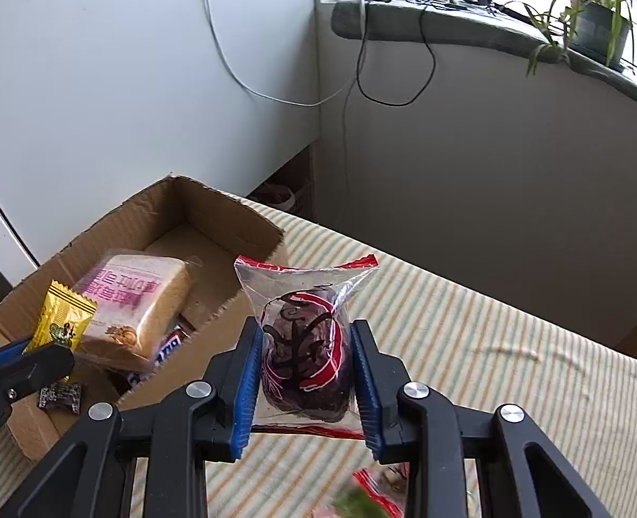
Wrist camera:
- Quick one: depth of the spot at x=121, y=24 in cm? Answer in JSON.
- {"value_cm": 24.2}
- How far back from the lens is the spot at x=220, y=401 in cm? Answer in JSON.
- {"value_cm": 7.6}
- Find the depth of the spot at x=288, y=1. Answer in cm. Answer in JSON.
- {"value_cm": 44.2}
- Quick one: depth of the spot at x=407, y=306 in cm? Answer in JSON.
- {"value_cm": 27.0}
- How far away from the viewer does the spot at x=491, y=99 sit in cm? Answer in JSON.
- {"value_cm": 46.1}
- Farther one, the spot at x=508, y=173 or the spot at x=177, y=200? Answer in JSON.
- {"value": "spot at x=508, y=173"}
